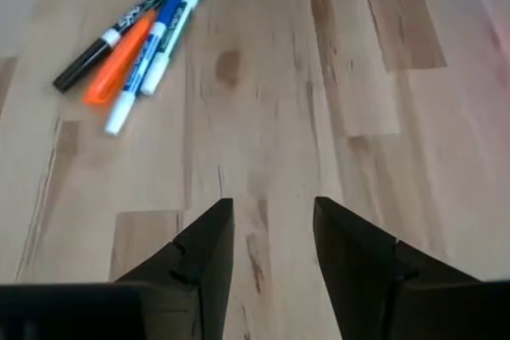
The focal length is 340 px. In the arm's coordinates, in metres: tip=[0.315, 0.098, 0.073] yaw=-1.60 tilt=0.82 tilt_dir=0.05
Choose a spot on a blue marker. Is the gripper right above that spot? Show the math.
Blue marker: pixel (122, 107)
Spot straight below the gripper: (277, 254)
Error right in the picture ≈ -0.097 m
Error up in the picture ≈ 0.090 m
Picture right, in the arm's axes = (cos(yaw), sin(yaw)) = (cos(-1.60), sin(-1.60)) = (-0.029, -1.000)
Picture up, in the arm's axes = (-sin(yaw), cos(yaw)) = (1.000, -0.029)
Move = error right · picture right + error up · picture up = -0.097 · (-0.029, -1.000) + 0.090 · (1.000, -0.029) = (0.093, 0.094) m
New position = tip + move = (0.315, 0.098) + (0.093, 0.094) = (0.408, 0.192) m
Distance to move = √(0.093² + 0.094²) = 0.132 m
Lined up (within 0.02 m)? 0.132 ≥ 0.02, so no
